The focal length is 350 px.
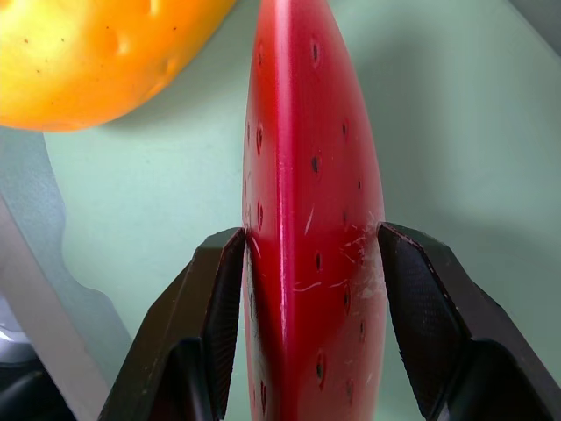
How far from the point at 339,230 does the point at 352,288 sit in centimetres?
1.6

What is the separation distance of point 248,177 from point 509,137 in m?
0.09

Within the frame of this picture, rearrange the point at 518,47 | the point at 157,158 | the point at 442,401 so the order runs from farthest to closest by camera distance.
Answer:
1. the point at 157,158
2. the point at 518,47
3. the point at 442,401

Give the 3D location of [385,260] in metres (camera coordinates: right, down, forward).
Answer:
(0.030, 0.014, 0.094)

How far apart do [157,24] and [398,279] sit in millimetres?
96

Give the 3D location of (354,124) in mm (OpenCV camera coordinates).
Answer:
(21, -22, 90)

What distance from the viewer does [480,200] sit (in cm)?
11.8

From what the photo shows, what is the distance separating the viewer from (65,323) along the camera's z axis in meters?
0.16

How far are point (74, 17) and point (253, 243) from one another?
0.07 m

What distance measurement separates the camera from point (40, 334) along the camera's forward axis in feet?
0.54

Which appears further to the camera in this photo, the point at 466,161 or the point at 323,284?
the point at 466,161

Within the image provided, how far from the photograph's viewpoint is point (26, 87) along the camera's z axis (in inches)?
3.89

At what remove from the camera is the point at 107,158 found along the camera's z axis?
146mm

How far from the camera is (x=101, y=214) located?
14.8 centimetres

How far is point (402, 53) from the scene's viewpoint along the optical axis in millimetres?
120

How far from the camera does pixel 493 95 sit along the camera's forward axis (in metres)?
0.12

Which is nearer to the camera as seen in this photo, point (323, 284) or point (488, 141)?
point (323, 284)

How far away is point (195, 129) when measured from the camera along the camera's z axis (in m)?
0.14

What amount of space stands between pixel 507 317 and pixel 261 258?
0.163 ft

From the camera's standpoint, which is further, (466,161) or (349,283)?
(466,161)

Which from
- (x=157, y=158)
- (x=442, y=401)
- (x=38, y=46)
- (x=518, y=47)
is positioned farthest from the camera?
(x=157, y=158)

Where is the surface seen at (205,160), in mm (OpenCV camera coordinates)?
(-28, -19, 137)

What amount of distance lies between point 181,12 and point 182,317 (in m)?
0.09
